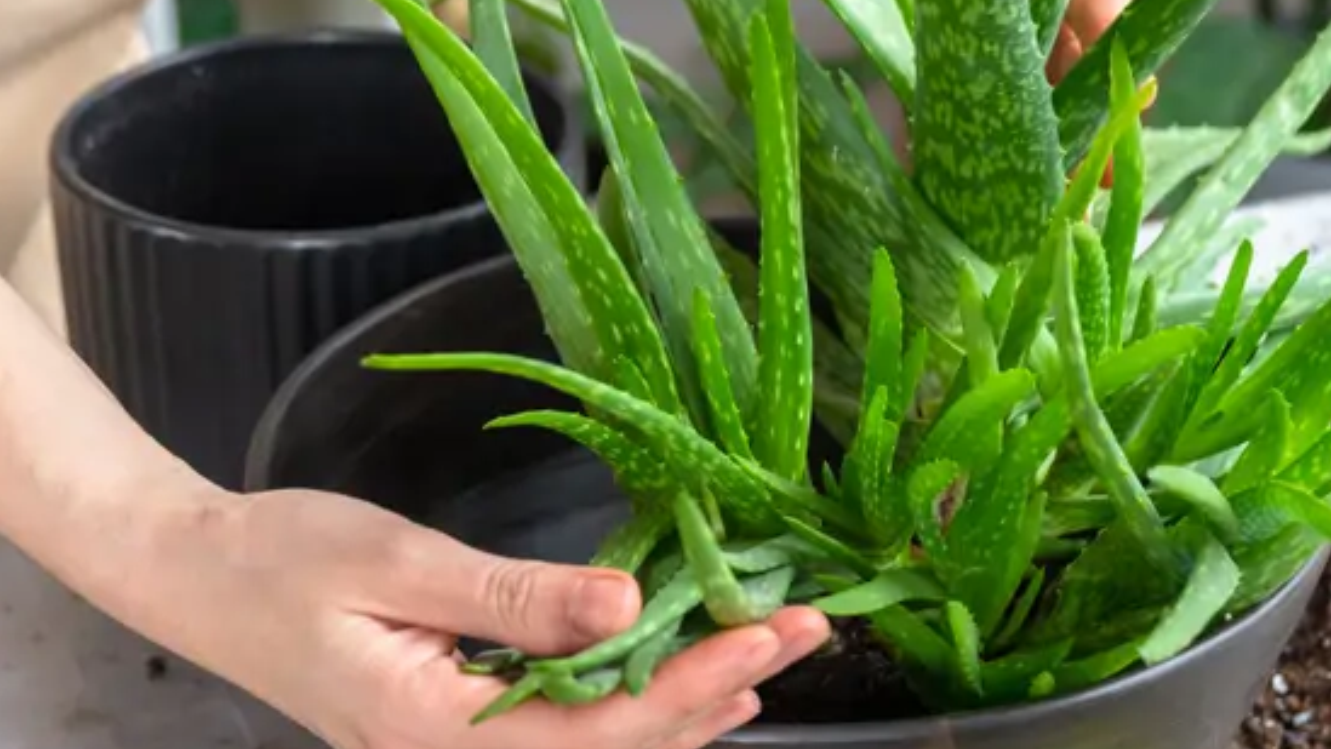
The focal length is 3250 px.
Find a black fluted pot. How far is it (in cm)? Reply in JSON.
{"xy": [255, 221], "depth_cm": 107.8}
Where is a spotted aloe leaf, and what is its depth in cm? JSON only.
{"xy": [643, 166], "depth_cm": 81.6}
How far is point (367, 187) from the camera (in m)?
1.081
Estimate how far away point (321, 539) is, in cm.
76.6
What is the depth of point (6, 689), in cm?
96.6
